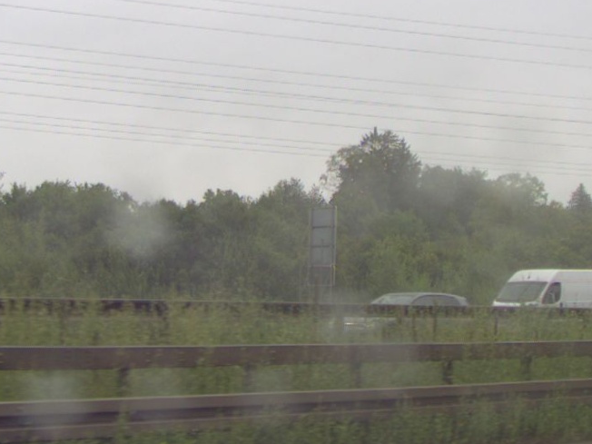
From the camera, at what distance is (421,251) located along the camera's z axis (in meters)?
64.2

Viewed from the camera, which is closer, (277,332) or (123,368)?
(123,368)

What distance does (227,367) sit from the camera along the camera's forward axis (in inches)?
315

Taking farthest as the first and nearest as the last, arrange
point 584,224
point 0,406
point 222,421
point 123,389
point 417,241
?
point 584,224 > point 417,241 > point 222,421 > point 123,389 > point 0,406

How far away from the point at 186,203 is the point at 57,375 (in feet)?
178

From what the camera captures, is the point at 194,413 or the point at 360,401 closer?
the point at 194,413

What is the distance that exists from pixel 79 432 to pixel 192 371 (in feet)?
4.28

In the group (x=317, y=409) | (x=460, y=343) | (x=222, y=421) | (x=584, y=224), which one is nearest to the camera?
(x=222, y=421)

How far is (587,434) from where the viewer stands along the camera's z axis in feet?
33.7

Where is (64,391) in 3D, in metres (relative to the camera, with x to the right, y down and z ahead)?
(-2.04, 1.44, 7.63)

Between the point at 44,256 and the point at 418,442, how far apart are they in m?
26.3

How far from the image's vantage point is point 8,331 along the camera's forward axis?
833 cm

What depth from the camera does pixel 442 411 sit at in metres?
9.44

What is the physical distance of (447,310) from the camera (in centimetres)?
1196

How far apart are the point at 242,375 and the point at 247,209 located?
5415cm

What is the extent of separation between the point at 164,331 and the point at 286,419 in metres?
1.69

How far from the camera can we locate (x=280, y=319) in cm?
964

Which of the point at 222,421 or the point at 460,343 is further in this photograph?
the point at 460,343

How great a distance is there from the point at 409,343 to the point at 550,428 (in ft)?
6.86

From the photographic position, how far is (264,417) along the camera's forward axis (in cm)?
781

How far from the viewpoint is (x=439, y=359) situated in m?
9.85

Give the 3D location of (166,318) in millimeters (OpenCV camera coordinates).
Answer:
(-1429, 1011, 9744)

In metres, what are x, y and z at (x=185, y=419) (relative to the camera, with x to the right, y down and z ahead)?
(-0.93, 1.59, 7.38)
